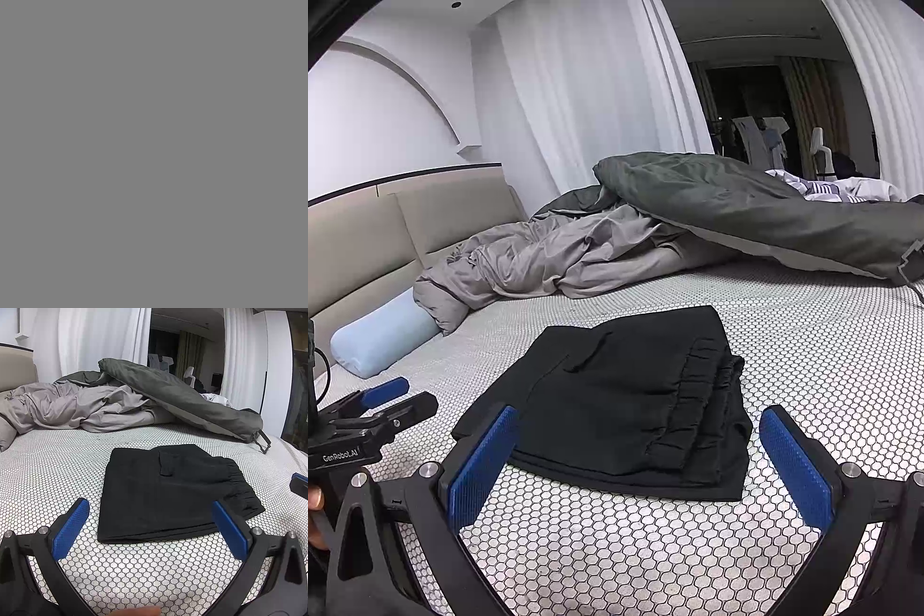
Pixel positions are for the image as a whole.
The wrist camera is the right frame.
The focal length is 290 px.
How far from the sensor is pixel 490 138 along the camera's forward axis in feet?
6.023

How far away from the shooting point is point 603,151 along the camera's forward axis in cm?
179.2

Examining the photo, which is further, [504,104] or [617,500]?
[504,104]

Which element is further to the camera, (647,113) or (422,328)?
(647,113)

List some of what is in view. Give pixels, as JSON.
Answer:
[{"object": "beige headboard", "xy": [341, 246]}, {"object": "light blue bolster", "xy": [384, 339]}]

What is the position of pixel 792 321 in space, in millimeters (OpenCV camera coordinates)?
(284, 18, 404)

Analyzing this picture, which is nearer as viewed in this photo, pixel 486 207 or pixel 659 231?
pixel 659 231

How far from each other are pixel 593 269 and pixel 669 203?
0.935 ft

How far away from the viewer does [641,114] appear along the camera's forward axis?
1606 millimetres

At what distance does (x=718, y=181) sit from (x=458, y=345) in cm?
87.3

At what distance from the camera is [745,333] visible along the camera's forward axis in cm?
41.4

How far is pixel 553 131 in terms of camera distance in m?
1.774

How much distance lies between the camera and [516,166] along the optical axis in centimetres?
191.6

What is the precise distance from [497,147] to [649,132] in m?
1.152

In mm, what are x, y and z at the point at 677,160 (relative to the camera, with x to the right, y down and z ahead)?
(218, -548, 957)

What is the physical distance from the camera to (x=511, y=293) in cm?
96.5

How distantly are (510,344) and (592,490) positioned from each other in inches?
17.88

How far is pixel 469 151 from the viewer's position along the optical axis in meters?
1.745
